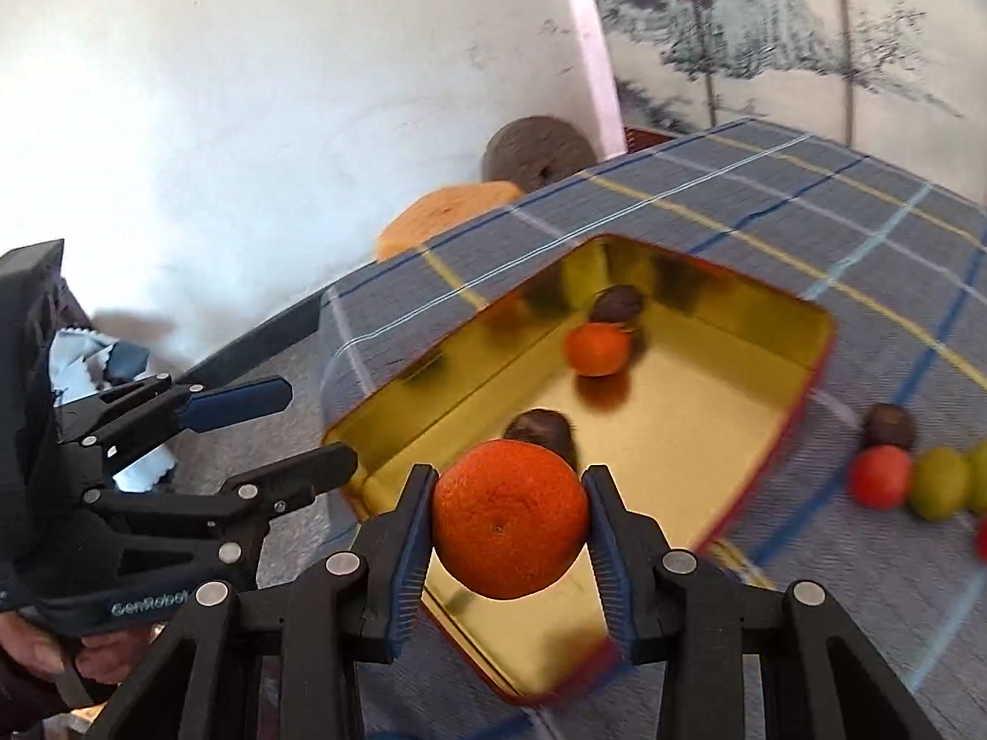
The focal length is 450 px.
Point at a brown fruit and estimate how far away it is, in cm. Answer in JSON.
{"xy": [546, 428], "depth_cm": 22.1}
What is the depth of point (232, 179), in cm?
124.2
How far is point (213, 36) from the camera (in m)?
0.927
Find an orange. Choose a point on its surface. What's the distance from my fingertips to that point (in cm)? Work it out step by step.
Where the fingertips would meet: at (510, 485), depth ~ 12.9 cm
Orange: at (598, 349), depth ~ 25.0 cm
Forward = object depth - fingertip depth = 25.0 - 12.9 = 12.1 cm
Right of the fingertips ~ 5.0 cm
Down from the fingertips ~ -4.3 cm
Distance = sqrt(forward**2 + right**2 + down**2) = sqrt(12.1**2 + 5.0**2 + (-4.3)**2) = 13.8 cm
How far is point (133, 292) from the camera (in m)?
1.255
